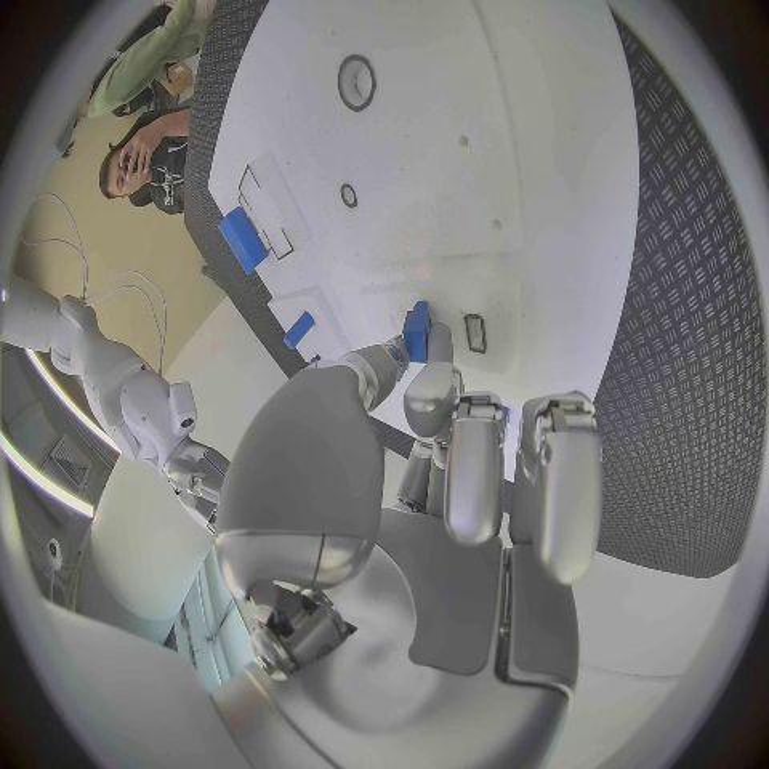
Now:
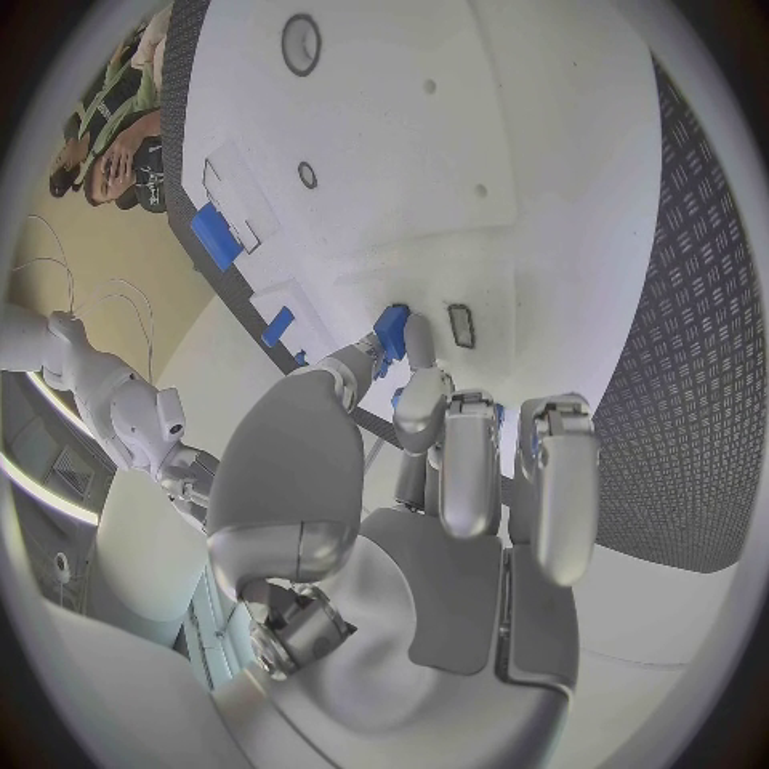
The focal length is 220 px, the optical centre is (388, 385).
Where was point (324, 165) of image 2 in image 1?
[366, 189]
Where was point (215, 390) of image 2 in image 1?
[221, 393]
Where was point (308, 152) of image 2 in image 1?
[352, 176]
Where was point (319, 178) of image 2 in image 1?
[360, 199]
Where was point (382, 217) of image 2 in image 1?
[413, 238]
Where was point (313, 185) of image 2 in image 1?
[353, 204]
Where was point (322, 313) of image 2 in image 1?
[344, 320]
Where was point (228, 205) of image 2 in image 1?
[262, 212]
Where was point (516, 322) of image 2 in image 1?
[521, 331]
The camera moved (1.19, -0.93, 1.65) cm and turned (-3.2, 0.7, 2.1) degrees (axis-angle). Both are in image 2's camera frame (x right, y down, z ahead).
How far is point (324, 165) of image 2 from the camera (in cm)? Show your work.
Same point in image 1: (366, 189)
Lens distortion: too large to triangulate
Depth ≈ 7.7 cm
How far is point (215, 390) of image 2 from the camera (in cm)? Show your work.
Same point in image 1: (221, 393)
Lens distortion: too large to triangulate
Depth ≈ 112.7 cm
